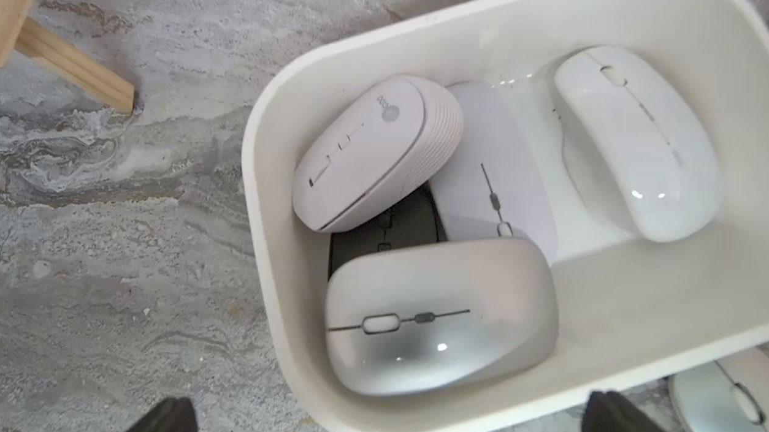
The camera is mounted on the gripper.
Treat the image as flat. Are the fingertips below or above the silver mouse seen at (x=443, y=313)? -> below
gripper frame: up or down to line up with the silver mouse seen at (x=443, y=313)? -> down
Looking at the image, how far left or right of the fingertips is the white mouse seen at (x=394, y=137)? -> right: 0.2 centimeters
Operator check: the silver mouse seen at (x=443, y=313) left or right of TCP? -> right
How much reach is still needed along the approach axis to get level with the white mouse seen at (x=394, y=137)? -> 11.6 centimeters
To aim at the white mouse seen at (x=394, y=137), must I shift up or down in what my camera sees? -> up
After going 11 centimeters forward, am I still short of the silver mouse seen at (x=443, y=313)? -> no
